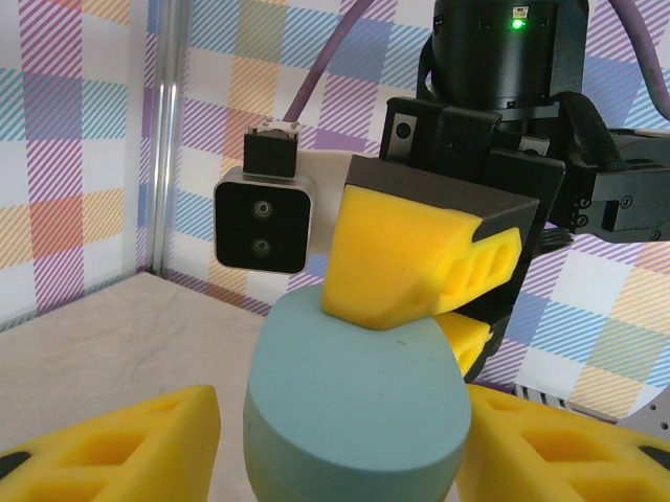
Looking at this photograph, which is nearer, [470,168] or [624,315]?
[470,168]

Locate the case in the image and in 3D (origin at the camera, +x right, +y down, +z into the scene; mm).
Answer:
(356, 396), at (5, 24, 68)

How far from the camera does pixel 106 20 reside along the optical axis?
24.08 inches

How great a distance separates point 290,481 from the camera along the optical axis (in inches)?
2.38

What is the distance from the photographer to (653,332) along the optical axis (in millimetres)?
618

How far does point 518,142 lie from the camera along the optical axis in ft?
0.457

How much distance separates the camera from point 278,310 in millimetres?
88

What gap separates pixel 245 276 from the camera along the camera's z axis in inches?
32.57

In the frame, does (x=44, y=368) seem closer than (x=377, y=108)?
Yes

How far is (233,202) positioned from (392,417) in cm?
12.7

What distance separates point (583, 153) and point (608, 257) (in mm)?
506

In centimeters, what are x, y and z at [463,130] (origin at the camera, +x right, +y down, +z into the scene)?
(4.6, -4.2, 13.9)

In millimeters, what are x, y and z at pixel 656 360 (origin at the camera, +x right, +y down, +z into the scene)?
(506, 167, 627)

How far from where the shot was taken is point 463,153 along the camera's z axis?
5.55 inches

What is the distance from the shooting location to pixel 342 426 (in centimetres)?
6.2

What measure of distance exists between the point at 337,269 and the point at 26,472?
0.204 ft

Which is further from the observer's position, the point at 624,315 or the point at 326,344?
the point at 624,315

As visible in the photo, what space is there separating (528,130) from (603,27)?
1.591ft
